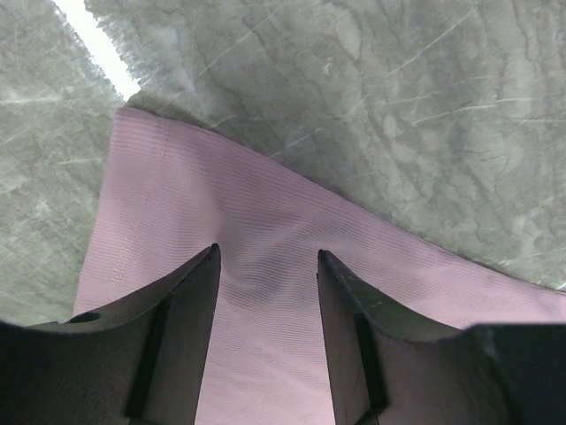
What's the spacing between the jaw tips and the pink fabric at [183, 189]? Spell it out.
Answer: Two inches
